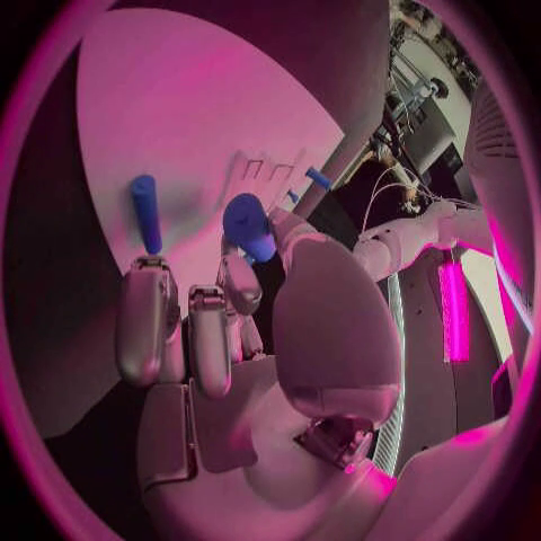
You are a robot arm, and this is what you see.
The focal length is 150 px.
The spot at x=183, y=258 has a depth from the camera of 157 millimetres.
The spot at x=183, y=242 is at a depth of 139 millimetres.
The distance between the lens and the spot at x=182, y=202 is 104 millimetres.
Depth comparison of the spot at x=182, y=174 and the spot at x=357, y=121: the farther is the spot at x=357, y=121.
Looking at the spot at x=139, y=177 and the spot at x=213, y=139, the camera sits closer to the spot at x=139, y=177.
